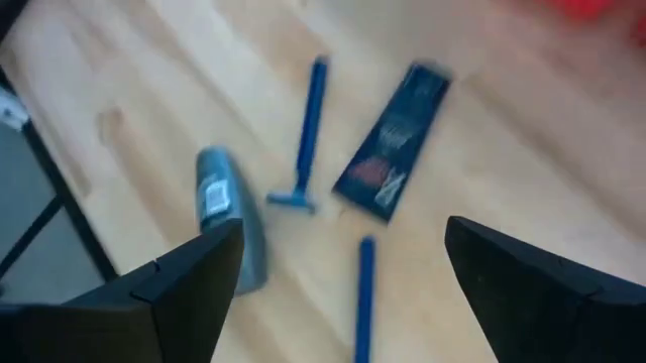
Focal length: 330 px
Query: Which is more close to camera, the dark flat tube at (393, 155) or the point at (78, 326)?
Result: The point at (78, 326)
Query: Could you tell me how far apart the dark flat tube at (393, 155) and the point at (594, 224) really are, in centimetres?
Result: 12.2 cm
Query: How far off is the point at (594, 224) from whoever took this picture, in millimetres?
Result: 189 mm
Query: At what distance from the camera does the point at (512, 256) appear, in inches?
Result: 3.0 in
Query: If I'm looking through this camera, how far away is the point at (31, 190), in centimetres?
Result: 34.7 cm
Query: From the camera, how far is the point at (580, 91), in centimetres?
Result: 19.4 cm
